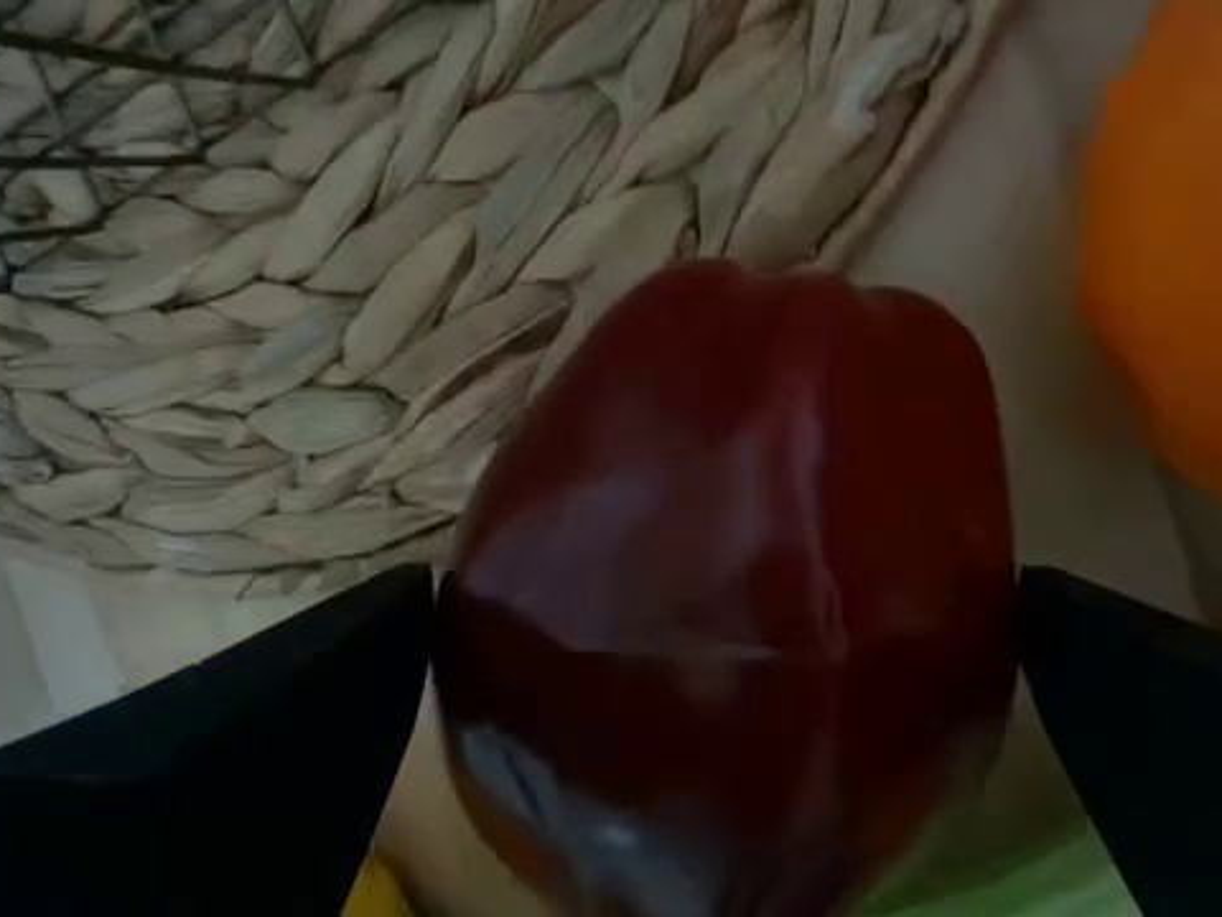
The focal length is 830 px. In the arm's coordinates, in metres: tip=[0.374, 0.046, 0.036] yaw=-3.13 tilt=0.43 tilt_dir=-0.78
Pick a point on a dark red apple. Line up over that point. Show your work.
Dark red apple: pixel (721, 574)
Where the gripper would land: (741, 609)
Offset right in the picture ≈ 0.003 m
Offset up in the picture ≈ 0.009 m
Picture right, in the arm's axes = (cos(yaw), sin(yaw)) = (cos(-3.13), sin(-3.13)) = (-1.000, -0.012)
Picture up, in the arm's axes = (-sin(yaw), cos(yaw)) = (0.012, -1.000)
Move = offset right × picture right + offset up × picture up = 0.003 × (-1.000, -0.012) + 0.009 × (0.012, -1.000) = (-0.003, -0.009) m
Goal = tip + move = (0.374, 0.046) + (-0.003, -0.009) = (0.371, 0.037) m
Distance to move = √((-0.003)² + (-0.009)²) = 0.009 m
Lined up before moving (within 0.02 m)? 0.009 < 0.02, so yes
